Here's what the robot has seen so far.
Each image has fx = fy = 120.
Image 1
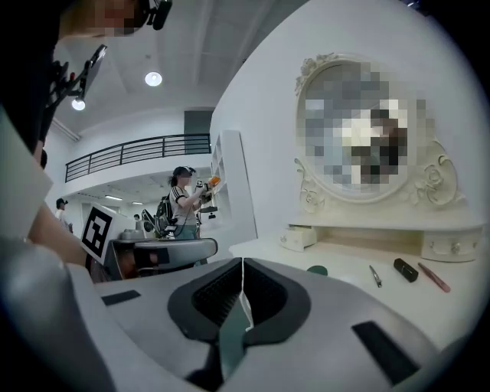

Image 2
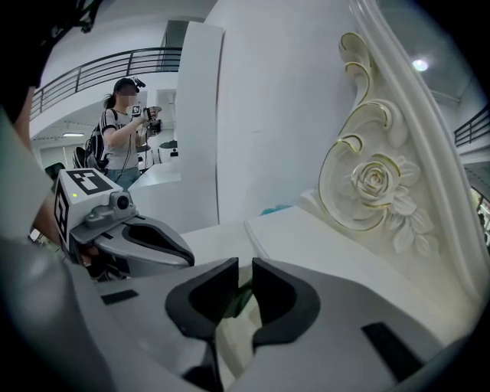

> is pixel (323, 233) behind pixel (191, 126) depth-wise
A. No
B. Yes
A.
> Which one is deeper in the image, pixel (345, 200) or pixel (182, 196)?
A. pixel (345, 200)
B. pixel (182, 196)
B.
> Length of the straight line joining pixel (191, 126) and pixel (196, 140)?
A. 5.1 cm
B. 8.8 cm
B.
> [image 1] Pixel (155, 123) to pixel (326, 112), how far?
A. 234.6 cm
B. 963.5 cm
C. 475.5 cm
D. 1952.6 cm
C.
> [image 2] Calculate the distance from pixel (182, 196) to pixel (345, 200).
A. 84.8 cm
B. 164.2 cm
A.
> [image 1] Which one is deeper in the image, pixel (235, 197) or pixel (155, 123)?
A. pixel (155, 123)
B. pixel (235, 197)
A.
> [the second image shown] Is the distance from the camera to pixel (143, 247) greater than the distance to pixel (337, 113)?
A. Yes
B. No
B.
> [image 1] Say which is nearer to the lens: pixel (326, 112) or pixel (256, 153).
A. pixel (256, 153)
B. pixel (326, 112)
B.
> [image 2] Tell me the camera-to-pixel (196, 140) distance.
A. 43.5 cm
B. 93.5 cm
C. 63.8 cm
C.
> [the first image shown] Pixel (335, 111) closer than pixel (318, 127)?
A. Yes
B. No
A.
